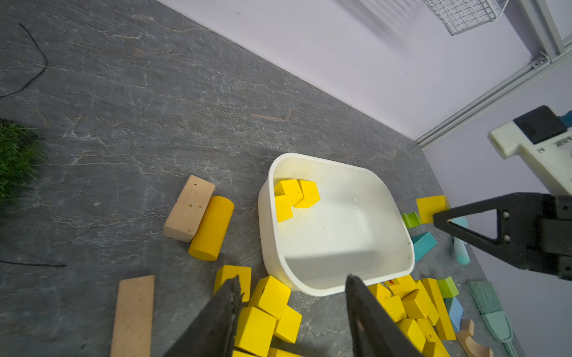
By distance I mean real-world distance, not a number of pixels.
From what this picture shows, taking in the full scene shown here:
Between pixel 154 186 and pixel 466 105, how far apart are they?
971 mm

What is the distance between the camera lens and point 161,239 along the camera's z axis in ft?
0.682

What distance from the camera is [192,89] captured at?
0.323m

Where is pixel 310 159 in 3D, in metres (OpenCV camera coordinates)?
(0.032, -0.022, 0.288)

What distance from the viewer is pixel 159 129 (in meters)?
0.263

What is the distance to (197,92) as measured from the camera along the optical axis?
32.7 cm

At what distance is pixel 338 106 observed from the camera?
0.580 m

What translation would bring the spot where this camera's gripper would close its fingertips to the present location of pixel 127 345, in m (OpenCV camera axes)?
(-0.123, 0.070, 0.057)

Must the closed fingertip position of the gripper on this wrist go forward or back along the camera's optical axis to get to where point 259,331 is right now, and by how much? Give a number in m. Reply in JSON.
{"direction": "forward", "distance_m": 0.093}

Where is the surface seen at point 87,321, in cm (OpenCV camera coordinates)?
(-15.8, 10.7, 15.7)

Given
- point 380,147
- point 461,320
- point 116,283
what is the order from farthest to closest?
point 380,147
point 461,320
point 116,283

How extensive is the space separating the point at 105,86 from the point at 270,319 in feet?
1.060

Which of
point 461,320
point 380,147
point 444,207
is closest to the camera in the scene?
point 444,207

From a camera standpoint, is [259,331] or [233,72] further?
[233,72]

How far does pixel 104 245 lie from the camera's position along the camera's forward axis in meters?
0.183

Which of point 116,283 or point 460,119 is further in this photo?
point 460,119

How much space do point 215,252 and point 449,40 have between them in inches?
28.88

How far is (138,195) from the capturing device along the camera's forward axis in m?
0.215

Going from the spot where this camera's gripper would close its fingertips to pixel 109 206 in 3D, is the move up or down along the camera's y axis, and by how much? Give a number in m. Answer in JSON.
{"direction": "up", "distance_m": 0.022}

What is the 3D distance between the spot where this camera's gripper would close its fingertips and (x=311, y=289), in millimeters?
116

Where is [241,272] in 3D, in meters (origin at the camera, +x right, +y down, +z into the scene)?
(-0.047, 0.092, 0.204)

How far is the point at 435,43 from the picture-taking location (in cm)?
53.9

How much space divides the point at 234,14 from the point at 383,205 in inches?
18.92

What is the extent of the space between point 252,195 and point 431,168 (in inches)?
30.12

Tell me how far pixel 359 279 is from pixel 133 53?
0.396 meters

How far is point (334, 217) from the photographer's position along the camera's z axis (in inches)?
13.76

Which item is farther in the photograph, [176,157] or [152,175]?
[176,157]
